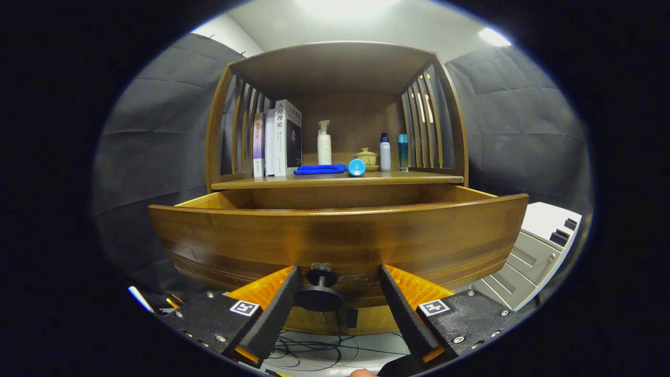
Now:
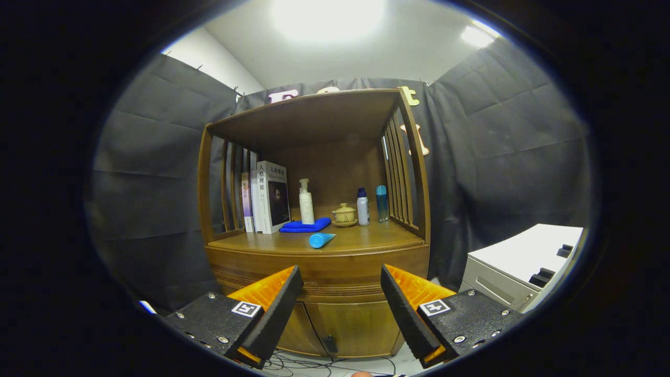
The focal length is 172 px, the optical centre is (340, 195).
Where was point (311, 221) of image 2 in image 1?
[329, 163]
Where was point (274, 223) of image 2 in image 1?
[289, 164]
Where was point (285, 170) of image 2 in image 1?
[301, 115]
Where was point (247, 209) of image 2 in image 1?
[258, 151]
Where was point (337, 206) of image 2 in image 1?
[357, 151]
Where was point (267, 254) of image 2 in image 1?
[293, 185]
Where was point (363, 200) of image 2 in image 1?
[386, 145]
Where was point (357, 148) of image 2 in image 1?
[377, 101]
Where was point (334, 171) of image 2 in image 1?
[353, 120]
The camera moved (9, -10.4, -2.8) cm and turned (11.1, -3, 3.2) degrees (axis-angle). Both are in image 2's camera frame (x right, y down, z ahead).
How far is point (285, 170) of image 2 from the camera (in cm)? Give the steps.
In image 1: (301, 115)
Lens distortion: too large to triangulate
Depth by eye ≈ 66.8 cm
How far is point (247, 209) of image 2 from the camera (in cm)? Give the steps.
In image 1: (258, 151)
Lens distortion: too large to triangulate
Depth by eye ≈ 54.0 cm
